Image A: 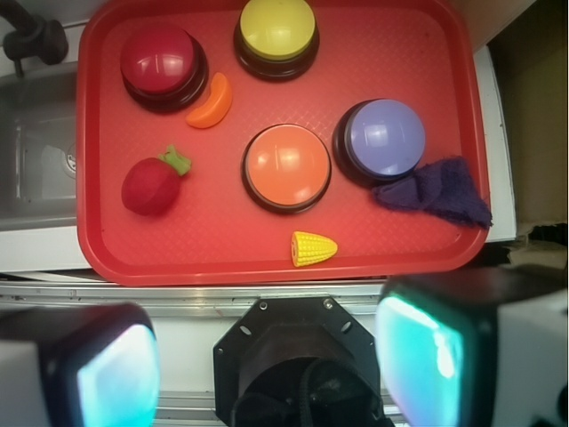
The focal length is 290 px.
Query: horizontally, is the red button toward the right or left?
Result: left
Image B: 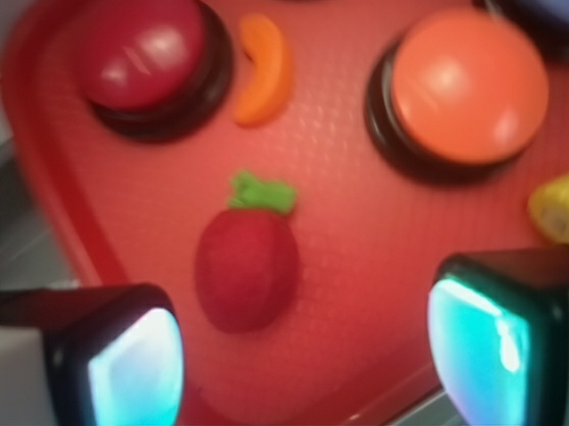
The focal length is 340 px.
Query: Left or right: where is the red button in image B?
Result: right
